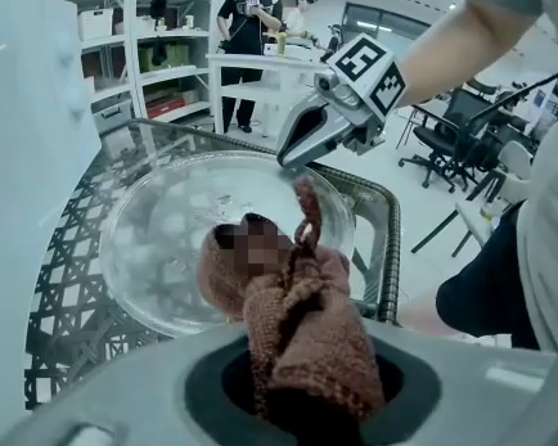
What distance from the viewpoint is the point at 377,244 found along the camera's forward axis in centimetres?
19.2

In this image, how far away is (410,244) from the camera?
104.0 centimetres

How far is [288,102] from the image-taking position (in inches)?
38.96

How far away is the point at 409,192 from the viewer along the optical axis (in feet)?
4.76

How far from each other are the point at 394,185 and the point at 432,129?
0.89 meters

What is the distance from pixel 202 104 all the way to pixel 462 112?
3063mm

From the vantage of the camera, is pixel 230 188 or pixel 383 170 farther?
pixel 383 170

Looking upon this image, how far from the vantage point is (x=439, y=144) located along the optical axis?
4.113ft

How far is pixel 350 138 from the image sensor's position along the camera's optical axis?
252 millimetres

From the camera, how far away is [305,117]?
24.9 cm

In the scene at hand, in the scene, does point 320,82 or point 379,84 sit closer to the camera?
point 379,84

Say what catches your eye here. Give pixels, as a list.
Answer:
- cloth (306, 333)

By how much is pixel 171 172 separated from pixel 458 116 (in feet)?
8.33

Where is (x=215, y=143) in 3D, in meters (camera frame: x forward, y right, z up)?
(0.333, -0.117, 0.142)

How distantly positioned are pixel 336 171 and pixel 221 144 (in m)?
0.21

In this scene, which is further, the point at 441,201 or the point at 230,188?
the point at 441,201

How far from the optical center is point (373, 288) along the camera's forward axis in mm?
151

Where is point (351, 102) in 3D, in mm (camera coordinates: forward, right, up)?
(195, 82, 144)
